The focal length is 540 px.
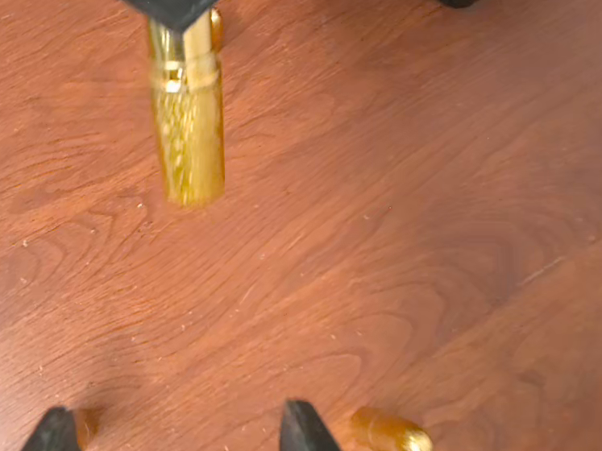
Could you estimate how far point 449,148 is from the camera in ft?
1.281

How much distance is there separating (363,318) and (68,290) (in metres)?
0.177

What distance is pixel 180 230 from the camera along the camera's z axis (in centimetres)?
33.7

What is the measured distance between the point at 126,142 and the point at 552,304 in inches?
11.10

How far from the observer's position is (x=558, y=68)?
0.424 metres

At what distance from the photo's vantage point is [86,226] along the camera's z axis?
0.323m

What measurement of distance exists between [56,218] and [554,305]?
311mm

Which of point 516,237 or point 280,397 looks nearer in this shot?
point 280,397

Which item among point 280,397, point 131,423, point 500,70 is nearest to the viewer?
point 131,423

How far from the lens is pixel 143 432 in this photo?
1.022 ft

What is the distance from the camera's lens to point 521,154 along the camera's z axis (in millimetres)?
402

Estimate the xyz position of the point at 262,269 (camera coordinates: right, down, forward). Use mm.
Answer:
(-27, 24, 344)

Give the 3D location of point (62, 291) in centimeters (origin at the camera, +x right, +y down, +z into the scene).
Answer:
(-14.3, 3.7, 31.3)

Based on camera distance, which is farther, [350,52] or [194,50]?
[350,52]

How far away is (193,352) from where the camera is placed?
1.069 ft

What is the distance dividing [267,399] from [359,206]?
0.124 metres

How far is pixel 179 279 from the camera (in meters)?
0.331

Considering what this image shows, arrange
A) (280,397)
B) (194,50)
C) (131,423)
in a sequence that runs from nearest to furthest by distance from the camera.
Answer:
(194,50) → (131,423) → (280,397)

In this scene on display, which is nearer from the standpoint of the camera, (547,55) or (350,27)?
(350,27)

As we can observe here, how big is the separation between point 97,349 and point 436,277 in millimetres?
211

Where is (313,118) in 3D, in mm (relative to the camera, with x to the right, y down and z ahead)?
(6, -69, 372)

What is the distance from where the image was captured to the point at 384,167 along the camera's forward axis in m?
0.377

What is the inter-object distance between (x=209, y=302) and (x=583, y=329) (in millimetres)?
228
